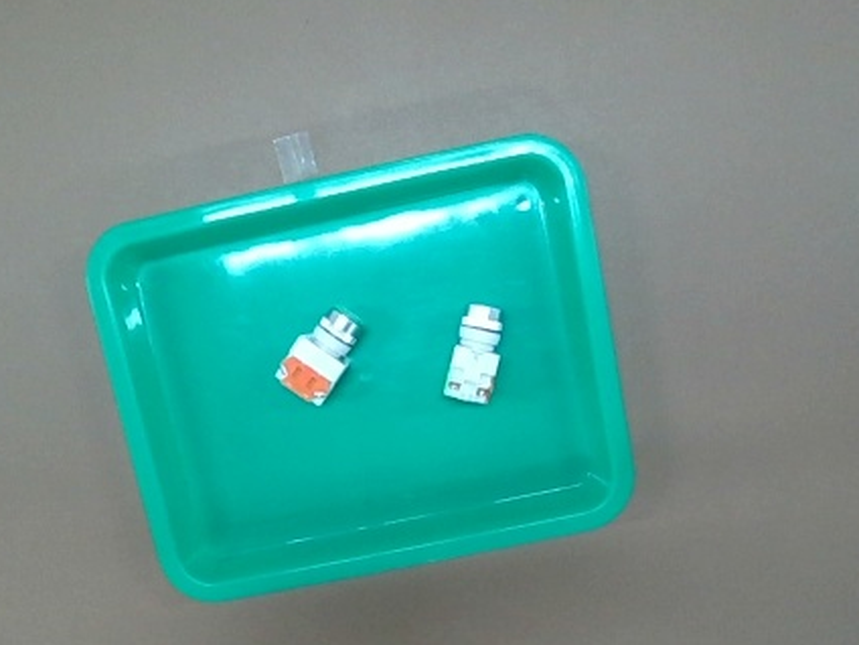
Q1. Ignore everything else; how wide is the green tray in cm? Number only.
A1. 32.9

